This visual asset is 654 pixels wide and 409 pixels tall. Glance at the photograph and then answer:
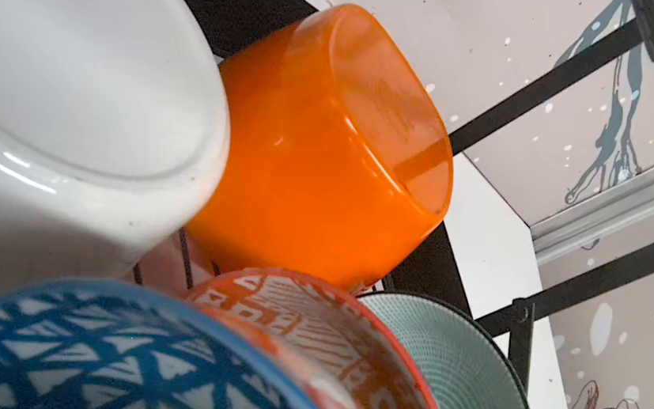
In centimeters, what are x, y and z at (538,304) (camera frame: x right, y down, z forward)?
(10.7, 4.7, 25.1)

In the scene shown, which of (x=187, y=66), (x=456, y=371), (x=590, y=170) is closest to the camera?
(x=187, y=66)

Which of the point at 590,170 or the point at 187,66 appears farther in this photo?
the point at 590,170

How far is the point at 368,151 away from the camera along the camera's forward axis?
19.6 centimetres

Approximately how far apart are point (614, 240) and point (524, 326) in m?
0.505

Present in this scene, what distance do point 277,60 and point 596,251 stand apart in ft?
2.000

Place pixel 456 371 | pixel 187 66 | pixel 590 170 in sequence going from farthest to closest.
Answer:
pixel 590 170 → pixel 456 371 → pixel 187 66

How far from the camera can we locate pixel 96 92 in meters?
0.152

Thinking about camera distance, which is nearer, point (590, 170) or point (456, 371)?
point (456, 371)

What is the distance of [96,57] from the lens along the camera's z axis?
157mm

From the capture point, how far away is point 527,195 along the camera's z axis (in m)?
0.697

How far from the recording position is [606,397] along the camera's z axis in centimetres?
57.6

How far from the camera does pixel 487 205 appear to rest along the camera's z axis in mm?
594

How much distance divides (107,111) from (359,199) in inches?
3.38

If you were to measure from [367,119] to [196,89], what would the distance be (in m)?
0.059

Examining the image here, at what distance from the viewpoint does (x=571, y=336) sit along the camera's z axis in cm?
64.8

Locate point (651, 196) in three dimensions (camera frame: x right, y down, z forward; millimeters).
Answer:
(422, -11, 645)

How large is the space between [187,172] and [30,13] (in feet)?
0.153

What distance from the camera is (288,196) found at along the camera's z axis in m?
0.208

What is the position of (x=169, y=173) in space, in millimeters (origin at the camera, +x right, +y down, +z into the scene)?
(-41, -6, 156)

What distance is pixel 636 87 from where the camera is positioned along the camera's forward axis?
57.1 cm

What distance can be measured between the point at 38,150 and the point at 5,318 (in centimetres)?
4.1
